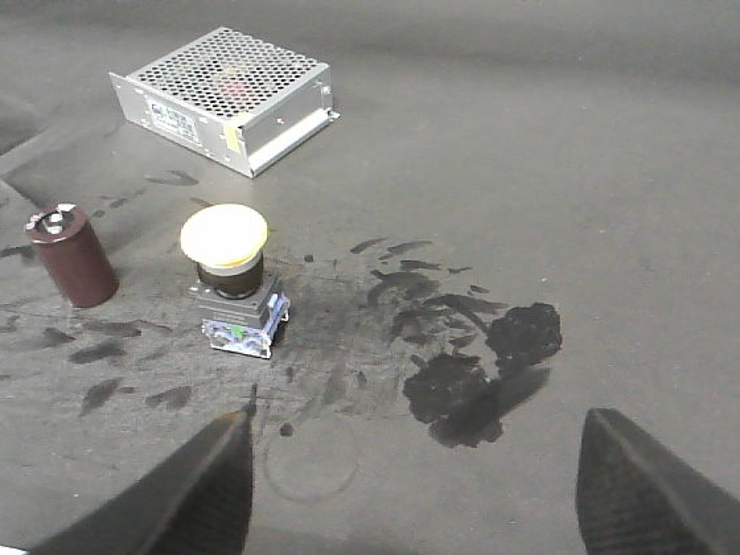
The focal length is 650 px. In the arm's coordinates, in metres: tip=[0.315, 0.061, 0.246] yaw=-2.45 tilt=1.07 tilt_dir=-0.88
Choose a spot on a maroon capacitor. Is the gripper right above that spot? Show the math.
Maroon capacitor: at (61, 231)
Spot straight below the gripper: below the picture
Gap right in the picture ≈ -0.177 m
Gap up in the picture ≈ 0.184 m
Picture right, in the arm's axes = (cos(yaw), sin(yaw)) = (cos(-2.45), sin(-2.45)) = (-0.770, -0.638)
Picture up, in the arm's axes = (-sin(yaw), cos(yaw)) = (0.638, -0.770)
Move = gap right · picture right + gap up · picture up = -0.177 · (-0.770, -0.638) + 0.184 · (0.638, -0.770) = (0.254, -0.029) m
Target = tip + move = (0.315, 0.061) + (0.254, -0.029) = (0.569, 0.032) m
Distance to move = √(0.254² + (-0.029)²) = 0.256 m
Lined up (within 0.02 m)? 0.256 ≥ 0.02, so no
